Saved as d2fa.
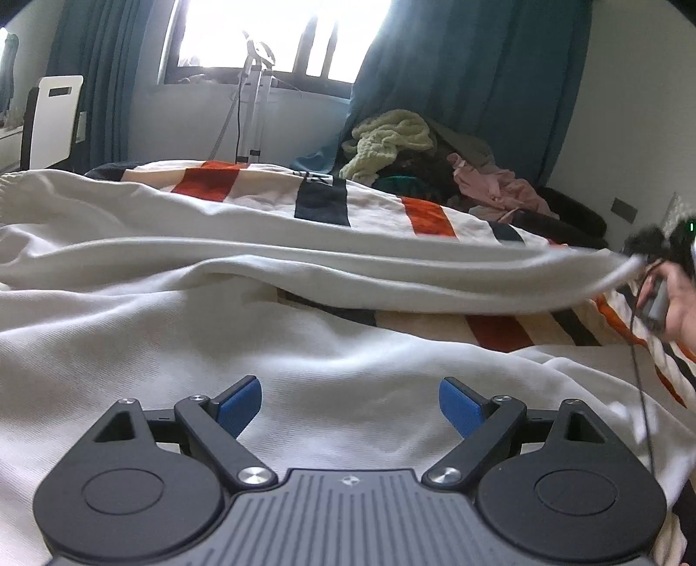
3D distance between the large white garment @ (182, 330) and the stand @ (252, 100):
1.522 metres
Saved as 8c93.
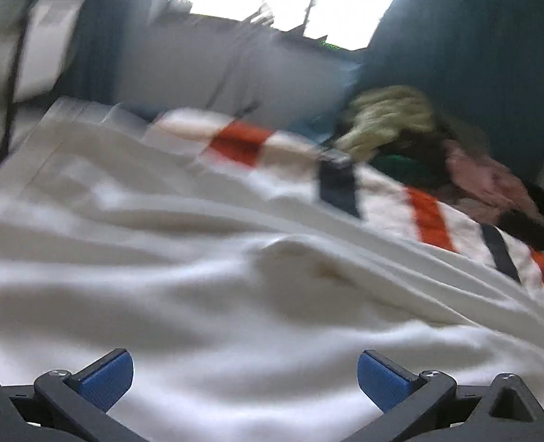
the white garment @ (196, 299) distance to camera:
0.273 metres
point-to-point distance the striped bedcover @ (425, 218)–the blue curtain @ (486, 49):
1.511 metres
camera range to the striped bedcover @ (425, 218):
0.673 metres
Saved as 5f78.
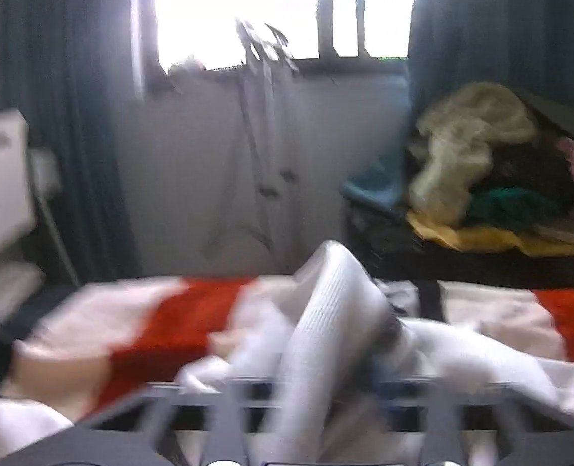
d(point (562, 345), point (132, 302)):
0.427 metres
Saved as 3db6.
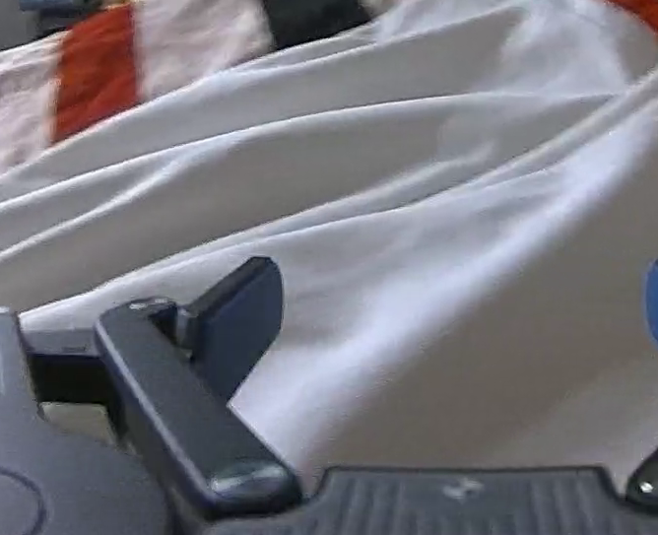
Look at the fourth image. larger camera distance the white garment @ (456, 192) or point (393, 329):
the white garment @ (456, 192)
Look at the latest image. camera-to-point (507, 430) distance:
0.266 metres
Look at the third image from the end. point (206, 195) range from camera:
0.441 metres
